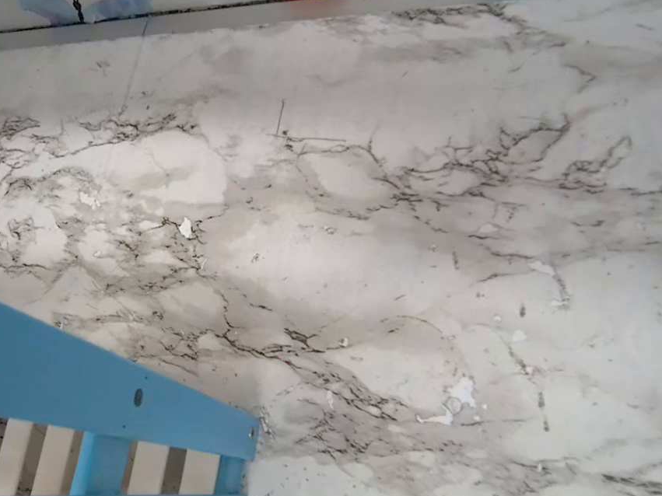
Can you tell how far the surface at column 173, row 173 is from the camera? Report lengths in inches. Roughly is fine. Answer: 14
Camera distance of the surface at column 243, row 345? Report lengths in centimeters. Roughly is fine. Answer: 29
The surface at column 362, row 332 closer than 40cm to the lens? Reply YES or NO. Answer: YES
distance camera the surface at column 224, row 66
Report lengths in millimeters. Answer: 369
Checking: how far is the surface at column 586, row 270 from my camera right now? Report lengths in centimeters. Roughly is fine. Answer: 29
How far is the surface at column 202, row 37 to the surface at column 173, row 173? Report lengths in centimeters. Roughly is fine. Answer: 10
